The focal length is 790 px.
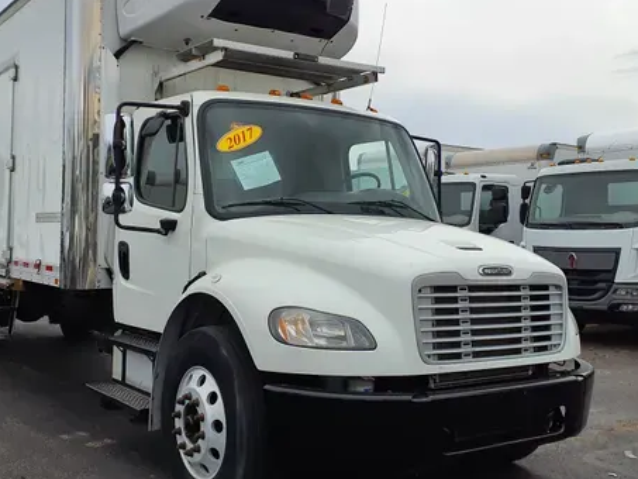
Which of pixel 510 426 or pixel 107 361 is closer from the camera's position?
pixel 510 426

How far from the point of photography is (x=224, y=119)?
4.99 m

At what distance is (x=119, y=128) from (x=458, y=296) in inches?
92.2

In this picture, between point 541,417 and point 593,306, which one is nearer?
point 541,417

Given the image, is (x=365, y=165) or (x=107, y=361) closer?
(x=365, y=165)

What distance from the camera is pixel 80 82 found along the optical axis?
5.74 metres

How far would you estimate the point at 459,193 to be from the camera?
14752 mm

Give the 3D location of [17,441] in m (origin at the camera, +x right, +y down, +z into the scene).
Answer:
(-2.23, 1.50, 5.81)

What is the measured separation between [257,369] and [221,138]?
161cm

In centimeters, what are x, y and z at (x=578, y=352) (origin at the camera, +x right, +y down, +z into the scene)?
(147, 64, 464)

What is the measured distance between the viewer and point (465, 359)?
398 centimetres

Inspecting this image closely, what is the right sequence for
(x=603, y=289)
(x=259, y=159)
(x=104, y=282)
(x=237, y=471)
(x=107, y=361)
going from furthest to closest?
(x=603, y=289) → (x=107, y=361) → (x=104, y=282) → (x=259, y=159) → (x=237, y=471)

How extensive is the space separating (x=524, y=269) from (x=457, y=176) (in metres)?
10.8

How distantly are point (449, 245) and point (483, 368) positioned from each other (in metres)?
0.68

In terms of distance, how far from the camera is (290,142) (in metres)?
5.08

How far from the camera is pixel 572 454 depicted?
19.2 ft

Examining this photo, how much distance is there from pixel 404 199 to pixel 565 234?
7103 mm

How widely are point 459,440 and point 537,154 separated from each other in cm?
1238

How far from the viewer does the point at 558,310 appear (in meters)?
4.52

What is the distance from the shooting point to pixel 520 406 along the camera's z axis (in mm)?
4074

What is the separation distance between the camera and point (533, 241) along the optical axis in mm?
12207

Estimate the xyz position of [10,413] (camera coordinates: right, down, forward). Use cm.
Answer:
(-262, 148, 666)

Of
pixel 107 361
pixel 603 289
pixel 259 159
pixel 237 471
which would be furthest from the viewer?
pixel 603 289
